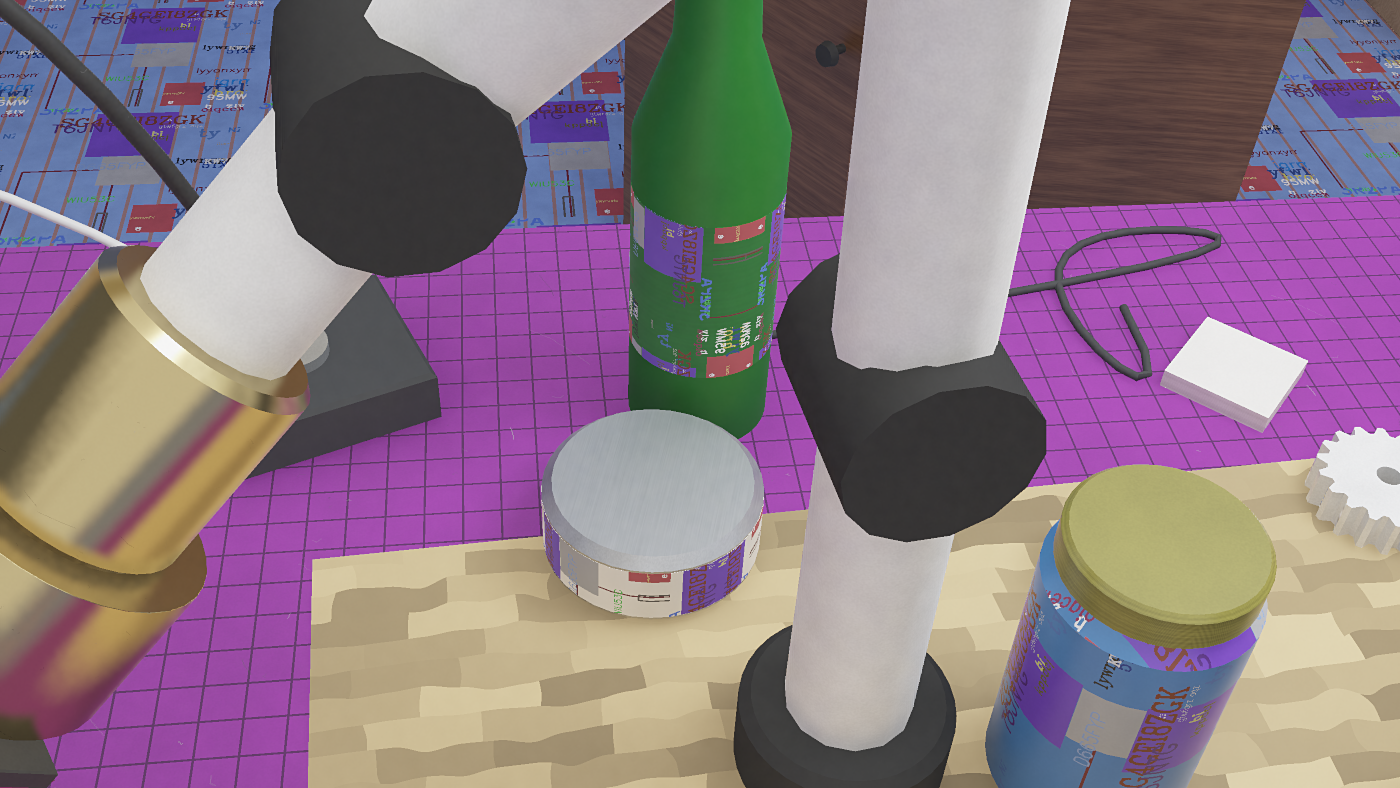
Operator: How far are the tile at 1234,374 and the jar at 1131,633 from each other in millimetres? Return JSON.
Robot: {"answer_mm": 277}
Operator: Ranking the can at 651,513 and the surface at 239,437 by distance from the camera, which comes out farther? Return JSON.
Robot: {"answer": "can at 651,513"}
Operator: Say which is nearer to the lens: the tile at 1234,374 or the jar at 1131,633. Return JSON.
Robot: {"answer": "jar"}
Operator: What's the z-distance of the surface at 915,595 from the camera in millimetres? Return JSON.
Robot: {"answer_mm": 429}
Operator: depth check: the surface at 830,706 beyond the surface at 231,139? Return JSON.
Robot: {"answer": false}
